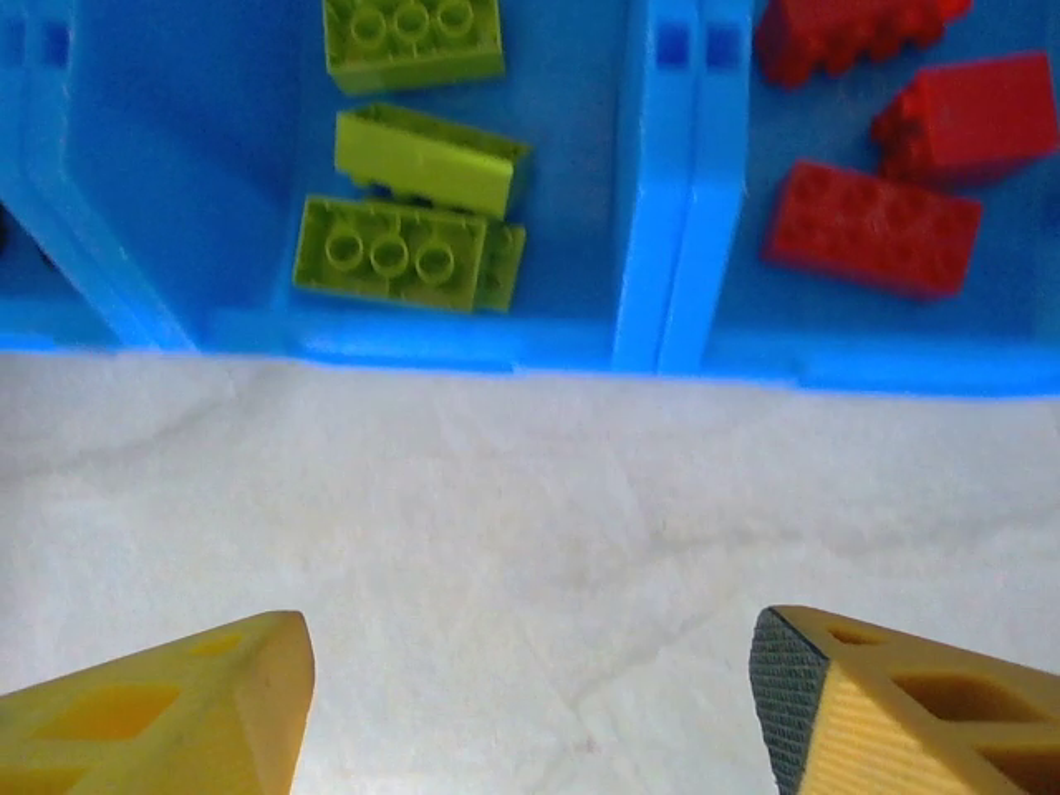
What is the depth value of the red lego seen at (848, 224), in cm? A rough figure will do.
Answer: 22
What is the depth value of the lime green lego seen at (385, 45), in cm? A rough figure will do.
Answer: 24
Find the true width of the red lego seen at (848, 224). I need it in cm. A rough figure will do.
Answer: 3
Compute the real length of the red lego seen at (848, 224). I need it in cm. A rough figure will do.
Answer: 7
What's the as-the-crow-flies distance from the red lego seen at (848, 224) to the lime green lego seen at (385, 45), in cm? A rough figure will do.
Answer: 18
